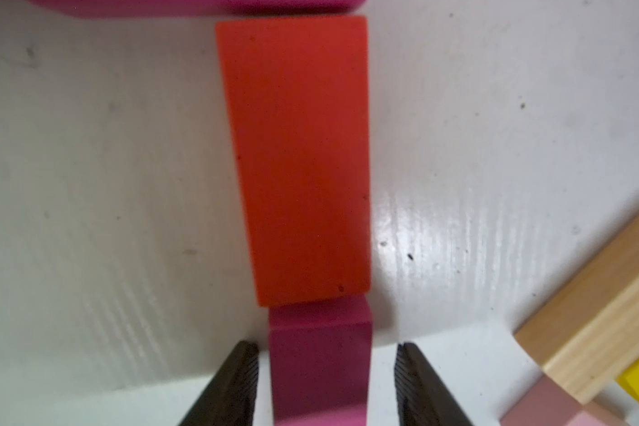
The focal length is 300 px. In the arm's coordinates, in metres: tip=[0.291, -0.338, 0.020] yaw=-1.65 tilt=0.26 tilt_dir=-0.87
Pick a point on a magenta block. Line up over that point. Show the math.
Magenta block: at (320, 367)
Spot straight below the gripper: (328, 356)
Offset right in the picture ≈ -0.005 m
Offset up in the picture ≈ 0.009 m, after correcting for the viewing angle (in raw pixels, the point is below the landing spot)
Picture right, in the arm's axes = (cos(yaw), sin(yaw)) = (cos(-1.65), sin(-1.65)) = (-0.079, -0.997)
Picture up, in the arm's axes = (-sin(yaw), cos(yaw)) = (0.997, -0.079)
Move = offset right × picture right + offset up × picture up = -0.005 × (-0.079, -0.997) + 0.009 × (0.997, -0.079) = (0.009, 0.004) m
Target = tip + move = (0.291, -0.338) + (0.009, 0.004) = (0.300, -0.334) m
Length of the move = √(0.009² + 0.004²) = 0.010 m
Already lined up (within 0.02 m)? 0.010 < 0.02, so yes
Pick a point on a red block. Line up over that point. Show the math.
Red block: at (299, 160)
Spot straight below the gripper: (328, 356)
Offset right in the picture ≈ -0.009 m
Offset up in the picture ≈ 0.061 m
Picture right, in the arm's axes = (cos(yaw), sin(yaw)) = (cos(-1.65), sin(-1.65)) = (-0.079, -0.997)
Picture up, in the arm's axes = (-sin(yaw), cos(yaw)) = (0.997, -0.079)
Move = offset right × picture right + offset up × picture up = -0.009 × (-0.079, -0.997) + 0.061 × (0.997, -0.079) = (0.062, 0.004) m
Target = tip + move = (0.291, -0.338) + (0.062, 0.004) = (0.353, -0.334) m
Length of the move = √(0.062² + 0.004²) = 0.062 m
Already lined up (within 0.02 m)? 0.062 ≥ 0.02, so no
